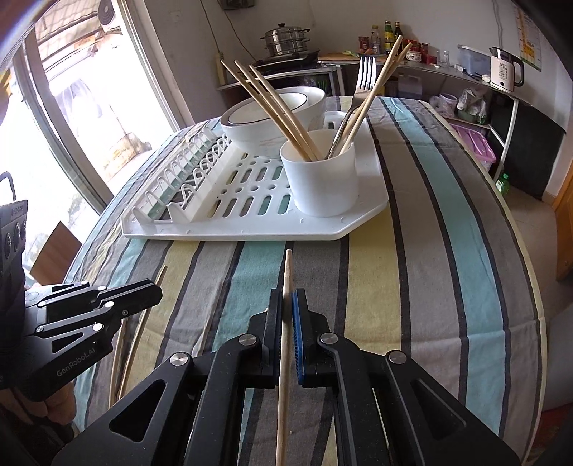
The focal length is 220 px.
Hey, which is nearer the camera, pixel (278, 169) or the fork seen at (365, 72)?
Answer: fork seen at (365, 72)
Hey, which is nearer the camera, the white utensil cup seen at (322, 176) or pixel (404, 73)?
Answer: white utensil cup seen at (322, 176)
Hey, which is nearer the camera, pixel (436, 252) or pixel (467, 293)?
Answer: pixel (467, 293)
